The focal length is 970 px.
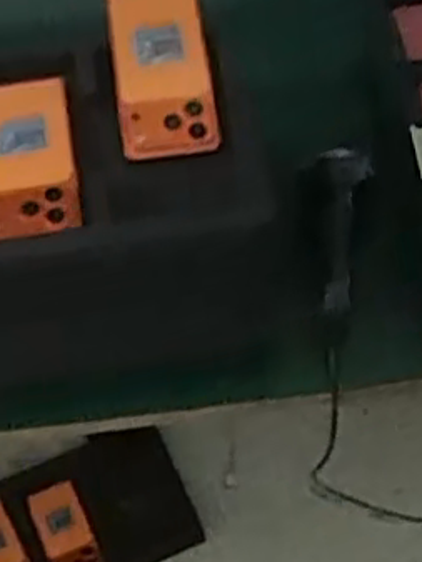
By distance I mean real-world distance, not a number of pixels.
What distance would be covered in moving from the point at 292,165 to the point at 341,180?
45 millimetres

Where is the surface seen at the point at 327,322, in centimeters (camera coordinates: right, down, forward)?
(9.7, 3.5, 79.7)

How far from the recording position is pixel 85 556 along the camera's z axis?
143.4cm

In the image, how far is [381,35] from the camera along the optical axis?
1117mm

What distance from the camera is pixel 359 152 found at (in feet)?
2.74

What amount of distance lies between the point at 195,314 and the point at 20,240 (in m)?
0.15

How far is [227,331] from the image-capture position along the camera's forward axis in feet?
2.59

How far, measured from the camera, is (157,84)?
778mm

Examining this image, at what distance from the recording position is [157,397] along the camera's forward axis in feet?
2.59

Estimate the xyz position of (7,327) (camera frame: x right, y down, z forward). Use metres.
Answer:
(-0.154, 0.036, 0.751)

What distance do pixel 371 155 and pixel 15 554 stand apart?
909mm

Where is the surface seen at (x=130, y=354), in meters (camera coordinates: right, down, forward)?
(-0.063, 0.059, 0.781)

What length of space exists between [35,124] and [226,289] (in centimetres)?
19.7

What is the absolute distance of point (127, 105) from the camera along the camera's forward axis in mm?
769

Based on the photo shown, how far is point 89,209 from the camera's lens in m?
0.73

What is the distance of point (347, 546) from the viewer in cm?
142.6
